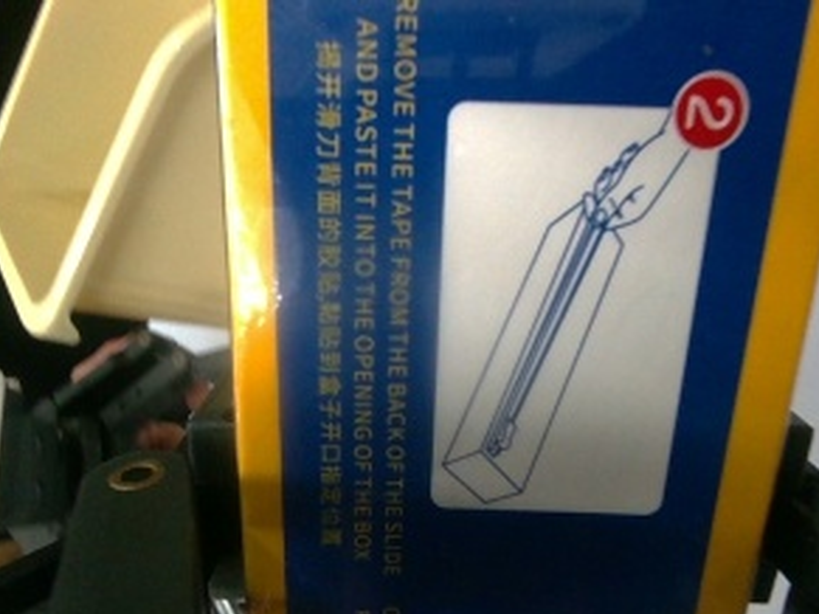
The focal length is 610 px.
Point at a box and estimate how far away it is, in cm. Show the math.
Position in the image: (533, 173)
Edge pixels: (235, 337), (800, 337)
Apparent size = 800 - 235 = 565 px
Real size ≈ 6.2 cm
Depth = focal length · real size / apparent size = 610 · 6.2 / 565 = 6.7 cm
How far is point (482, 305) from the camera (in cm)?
6.6
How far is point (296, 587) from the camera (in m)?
0.076
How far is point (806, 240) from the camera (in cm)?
6.3
